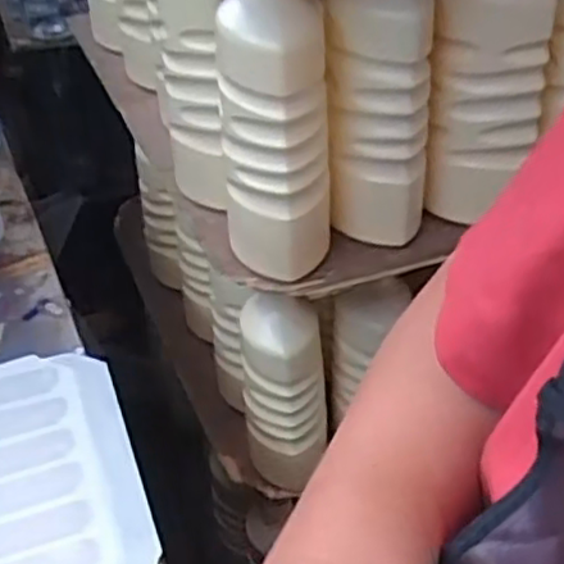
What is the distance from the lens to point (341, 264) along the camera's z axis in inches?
24.96

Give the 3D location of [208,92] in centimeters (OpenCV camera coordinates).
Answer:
(-5.4, -13.7, 64.3)

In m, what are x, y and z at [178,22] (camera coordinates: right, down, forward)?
(-0.073, -0.183, 0.634)

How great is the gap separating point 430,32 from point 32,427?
0.357 metres

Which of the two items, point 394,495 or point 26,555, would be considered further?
point 26,555

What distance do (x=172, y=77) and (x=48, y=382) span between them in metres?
0.254

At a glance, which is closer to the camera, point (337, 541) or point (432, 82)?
point (337, 541)

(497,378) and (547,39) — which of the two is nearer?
(497,378)

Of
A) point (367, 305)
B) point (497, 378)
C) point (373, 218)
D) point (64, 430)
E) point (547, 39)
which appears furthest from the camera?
point (367, 305)

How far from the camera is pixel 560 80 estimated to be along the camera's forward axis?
604 millimetres

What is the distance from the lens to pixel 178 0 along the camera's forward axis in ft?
2.076

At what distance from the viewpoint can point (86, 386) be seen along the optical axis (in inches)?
21.98

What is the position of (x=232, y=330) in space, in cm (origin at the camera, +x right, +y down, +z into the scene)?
(-4.9, 4.9, 84.0)

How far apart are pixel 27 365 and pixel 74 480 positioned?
0.109 m

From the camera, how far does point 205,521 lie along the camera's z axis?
123.0 centimetres

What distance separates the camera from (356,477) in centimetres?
28.2

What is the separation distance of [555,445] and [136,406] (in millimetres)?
963

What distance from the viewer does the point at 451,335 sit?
319mm

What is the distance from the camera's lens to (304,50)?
52.3 centimetres

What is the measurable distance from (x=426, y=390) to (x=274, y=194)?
27.8 cm

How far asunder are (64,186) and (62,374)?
3.262ft

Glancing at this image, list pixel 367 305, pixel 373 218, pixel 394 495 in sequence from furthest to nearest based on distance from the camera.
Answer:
pixel 367 305 → pixel 373 218 → pixel 394 495

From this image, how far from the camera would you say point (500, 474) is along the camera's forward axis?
28.9 cm
